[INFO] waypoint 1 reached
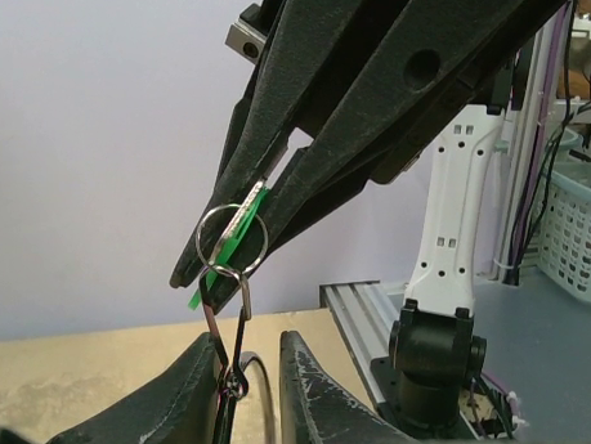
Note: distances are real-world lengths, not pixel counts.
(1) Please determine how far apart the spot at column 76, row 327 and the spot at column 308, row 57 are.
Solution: 74.0 cm
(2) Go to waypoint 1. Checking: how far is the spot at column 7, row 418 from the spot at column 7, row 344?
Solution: 16.2 cm
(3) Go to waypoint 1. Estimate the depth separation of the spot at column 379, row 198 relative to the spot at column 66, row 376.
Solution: 15.3 cm
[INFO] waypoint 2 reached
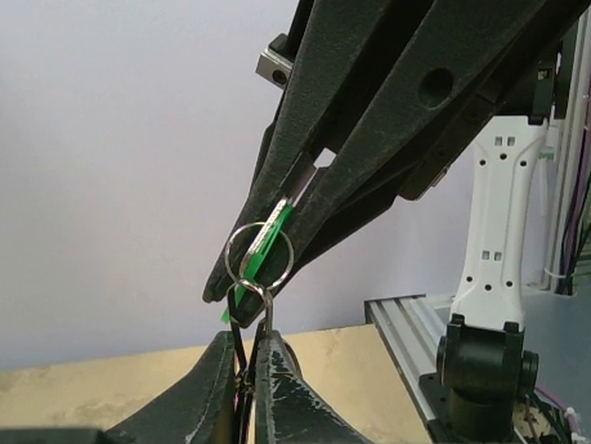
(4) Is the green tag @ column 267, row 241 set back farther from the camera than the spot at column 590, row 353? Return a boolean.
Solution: false
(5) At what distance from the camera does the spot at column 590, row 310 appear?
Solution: 72.9 cm
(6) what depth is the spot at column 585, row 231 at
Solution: 76.6 cm
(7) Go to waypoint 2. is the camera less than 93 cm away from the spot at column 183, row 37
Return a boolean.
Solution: true
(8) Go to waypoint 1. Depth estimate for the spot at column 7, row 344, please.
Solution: 68.2 cm
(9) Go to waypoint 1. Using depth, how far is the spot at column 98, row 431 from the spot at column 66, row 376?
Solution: 63.1 cm
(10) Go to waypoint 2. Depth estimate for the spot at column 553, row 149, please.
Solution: 73.3 cm
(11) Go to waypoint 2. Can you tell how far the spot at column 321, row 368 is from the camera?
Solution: 66.9 cm
